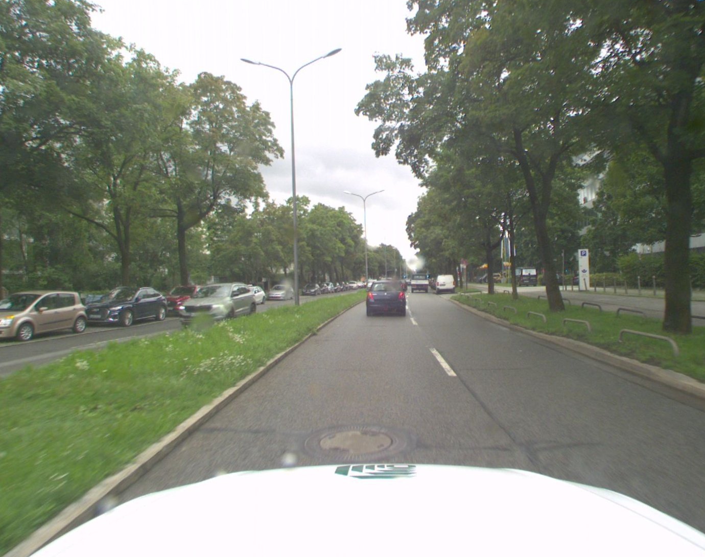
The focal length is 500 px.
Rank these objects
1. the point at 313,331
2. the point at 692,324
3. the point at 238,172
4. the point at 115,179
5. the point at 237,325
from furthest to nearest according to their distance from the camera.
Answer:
the point at 238,172 > the point at 115,179 > the point at 313,331 > the point at 237,325 > the point at 692,324

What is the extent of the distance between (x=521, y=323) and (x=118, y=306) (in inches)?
636

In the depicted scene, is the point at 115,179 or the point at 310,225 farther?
the point at 310,225

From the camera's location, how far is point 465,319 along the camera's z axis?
18290 millimetres

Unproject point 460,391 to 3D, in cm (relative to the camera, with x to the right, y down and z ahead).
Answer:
(143, 147, 653)

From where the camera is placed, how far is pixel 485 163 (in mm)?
18463

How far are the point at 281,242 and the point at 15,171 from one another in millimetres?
32263

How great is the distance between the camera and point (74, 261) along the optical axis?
3792 centimetres

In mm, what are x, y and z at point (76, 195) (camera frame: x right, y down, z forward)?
(-11060, -3273, 20307)

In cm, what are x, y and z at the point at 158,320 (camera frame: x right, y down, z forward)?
(-911, 196, 2370)

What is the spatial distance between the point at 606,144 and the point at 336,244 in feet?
190

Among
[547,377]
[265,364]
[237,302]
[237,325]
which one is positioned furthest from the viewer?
[237,302]

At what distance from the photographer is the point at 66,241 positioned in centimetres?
3839

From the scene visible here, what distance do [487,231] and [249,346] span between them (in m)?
26.4

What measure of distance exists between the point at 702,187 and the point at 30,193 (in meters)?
23.8

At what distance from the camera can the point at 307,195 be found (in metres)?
68.2

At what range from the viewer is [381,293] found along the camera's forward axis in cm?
2000

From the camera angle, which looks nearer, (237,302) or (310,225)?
(237,302)

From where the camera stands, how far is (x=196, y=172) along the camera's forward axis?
3406 centimetres

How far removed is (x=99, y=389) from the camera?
21.3ft

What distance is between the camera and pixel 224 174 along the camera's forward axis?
32301 mm

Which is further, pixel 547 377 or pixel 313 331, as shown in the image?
pixel 313 331

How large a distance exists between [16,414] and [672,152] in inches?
433
